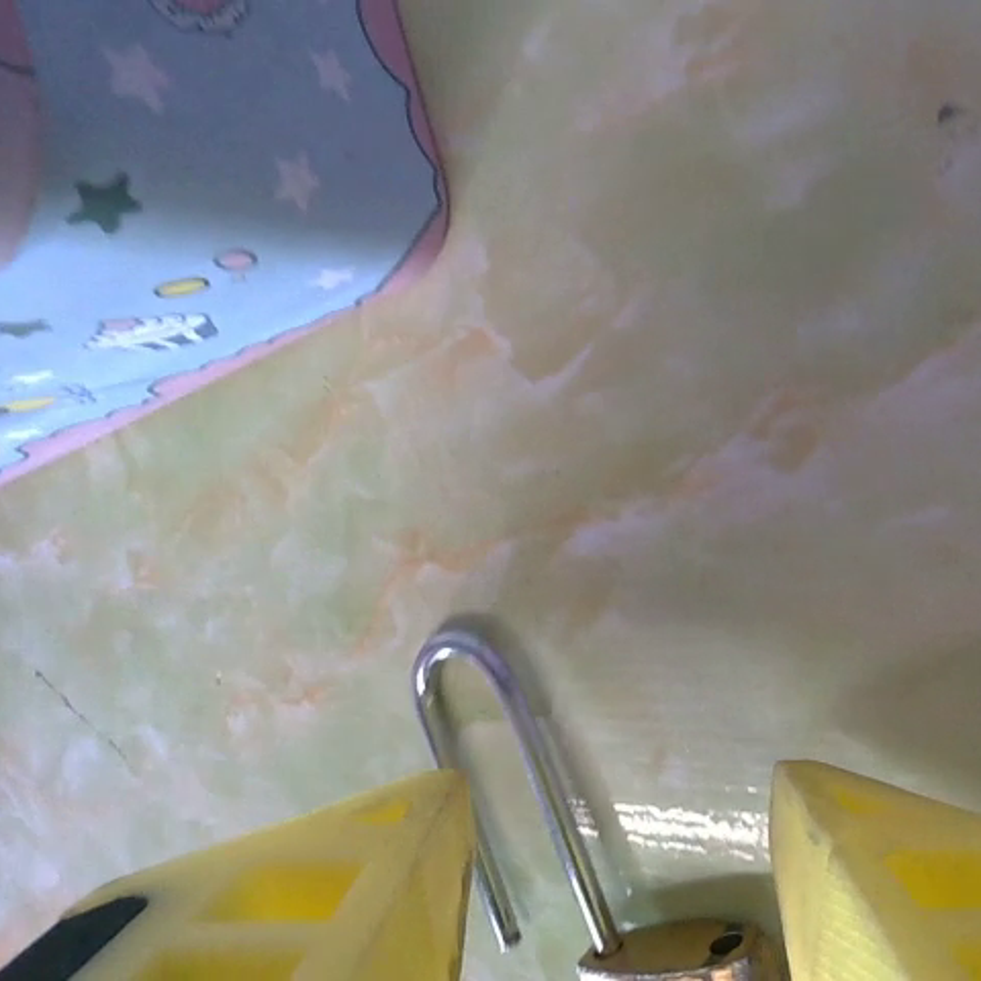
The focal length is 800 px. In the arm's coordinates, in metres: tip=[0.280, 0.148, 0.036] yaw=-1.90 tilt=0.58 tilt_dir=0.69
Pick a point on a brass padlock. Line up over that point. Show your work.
Brass padlock: pixel (689, 949)
Going straight down, the gripper lands at: (703, 723)
Error right in the image ~ 0.000 m
Error up in the image ~ -0.033 m
Image right, in the arm's axes = (cos(yaw), sin(yaw)) = (cos(-1.90), sin(-1.90)) = (-0.323, -0.946)
Image up, in the arm's axes = (-sin(yaw), cos(yaw)) = (0.946, -0.323)
Move = error right * image right + error up * image up = 0.000 * (-0.323, -0.946) + (-0.033) * (0.946, -0.323) = (-0.031, 0.011) m
Goal = tip + move = (0.280, 0.148) + (-0.031, 0.011) = (0.249, 0.159) m
Distance to move = sqrt((-0.031)**2 + 0.011**2) = 0.033 m
Lined up already (within 0.02 m)? 0.033 >= 0.02, so no
